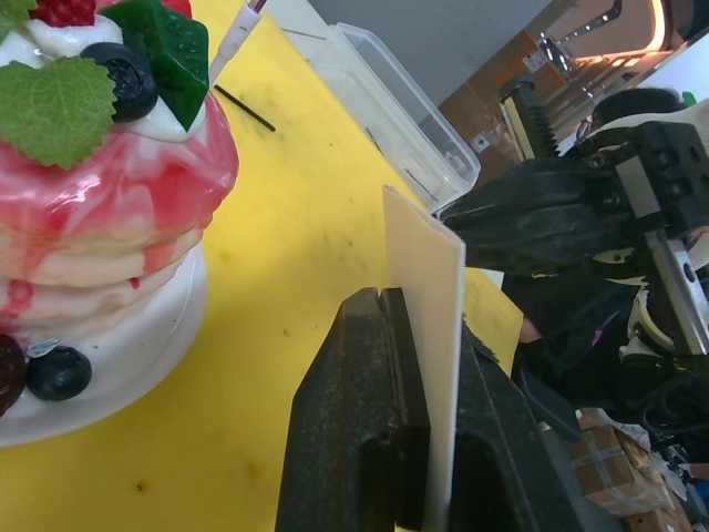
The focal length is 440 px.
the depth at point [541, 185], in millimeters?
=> About 130 mm
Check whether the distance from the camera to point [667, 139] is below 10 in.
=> Yep
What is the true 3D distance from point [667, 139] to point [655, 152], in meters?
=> About 0.007 m
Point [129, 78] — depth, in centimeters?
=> About 7.5 cm
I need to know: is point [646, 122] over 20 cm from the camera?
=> Nope
